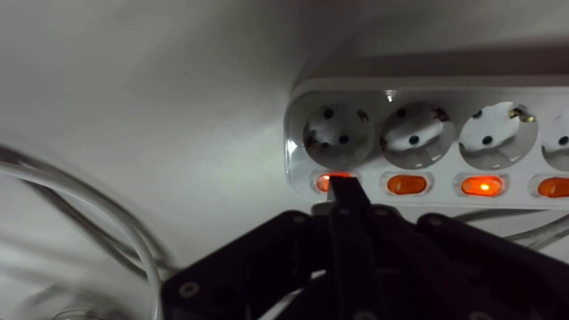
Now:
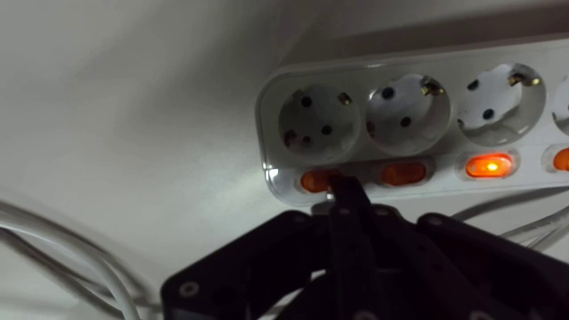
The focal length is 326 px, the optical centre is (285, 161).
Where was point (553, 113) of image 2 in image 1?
[542, 146]
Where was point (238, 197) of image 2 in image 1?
[257, 185]
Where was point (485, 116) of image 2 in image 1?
[484, 142]
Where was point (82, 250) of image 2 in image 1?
[115, 216]
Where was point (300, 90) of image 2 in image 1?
[325, 105]
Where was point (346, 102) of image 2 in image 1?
[364, 119]
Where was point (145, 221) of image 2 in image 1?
[173, 197]
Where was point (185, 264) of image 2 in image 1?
[203, 237]
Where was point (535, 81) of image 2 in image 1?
[530, 118]
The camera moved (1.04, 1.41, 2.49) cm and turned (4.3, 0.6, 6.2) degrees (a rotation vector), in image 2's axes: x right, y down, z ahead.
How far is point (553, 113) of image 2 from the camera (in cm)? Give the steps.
Same point in image 1: (542, 146)
Lens distortion: small
With the camera's turn undone = (542, 146) rotated by (-4.3, -0.6, -6.2) degrees = (534, 143)
Disparity in y = 143 - 113 = 30 px
Pixels from centre = 143 - 161 = -18 px
Depth = (focal length * move down - pixels from centre * move ahead) / disparity = (326 * 1.41 - (-18) * 2.49) / 30 = (459.66 - (-44.82)) / 30 = 504.48 / 30 = 16.8 cm
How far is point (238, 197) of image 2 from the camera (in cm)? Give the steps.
Same point in image 1: (257, 185)
Lens distortion: small
With the camera's turn undone = (257, 185) rotated by (-4.3, -0.6, -6.2) degrees = (257, 213)
Disparity in x = 257 - 238 = 19 px
Pixels from centre = 257 - 285 = -28 px
Depth = (focal length * move right - pixels from centre * move ahead) / disparity = (326 * 1.04 - (-28) * 2.49) / 19 = (339.04 - (-69.72)) / 19 = 408.76 / 19 = 21.5 cm
